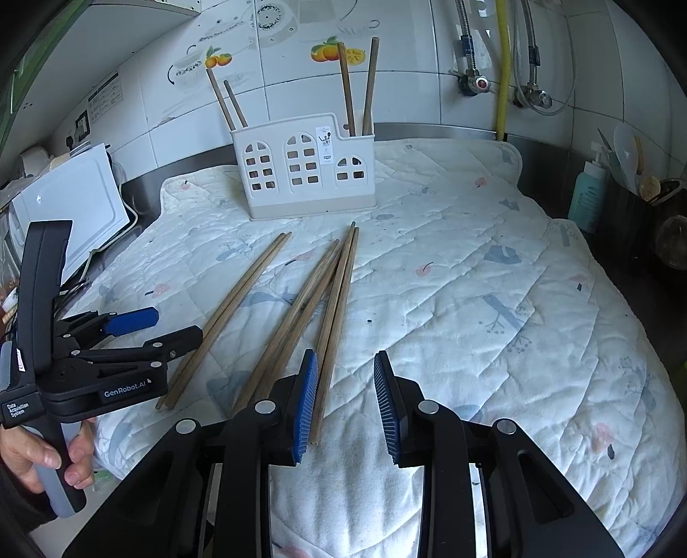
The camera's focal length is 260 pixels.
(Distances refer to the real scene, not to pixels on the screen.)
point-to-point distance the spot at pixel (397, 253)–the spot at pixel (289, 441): 23.0 cm
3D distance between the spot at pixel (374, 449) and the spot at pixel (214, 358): 13.6 cm
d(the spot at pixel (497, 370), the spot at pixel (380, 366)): 9.8 cm
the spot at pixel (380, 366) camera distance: 11.0 cm
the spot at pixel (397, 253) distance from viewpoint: 26.9 cm
